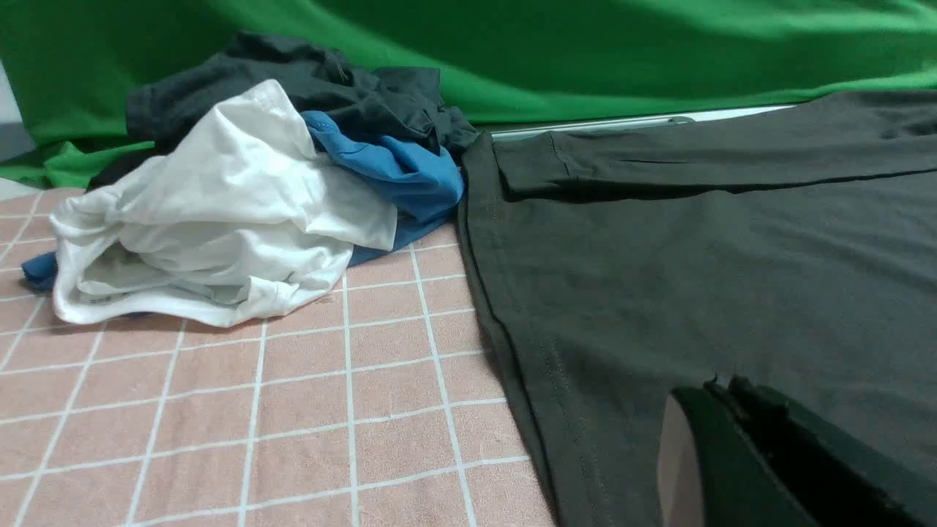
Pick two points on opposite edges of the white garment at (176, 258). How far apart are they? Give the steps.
Physical size ≈ 18.1 cm
Edges: (75, 323), (331, 161)
Apparent size = √((331 − 75)² + (323 − 161)²) = 303 px
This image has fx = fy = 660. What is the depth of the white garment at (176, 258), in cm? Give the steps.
Distance = focal length × physical size ÷ apparent size = 660 × 18.1 ÷ 303 = 39.4 cm
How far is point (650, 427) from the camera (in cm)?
32.0
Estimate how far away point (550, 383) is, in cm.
34.6
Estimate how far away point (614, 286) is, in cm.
42.0
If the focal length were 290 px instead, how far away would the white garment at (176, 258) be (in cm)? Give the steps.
Distance = focal length × physical size ÷ apparent size = 290 × 18.1 ÷ 303 = 17.3 cm
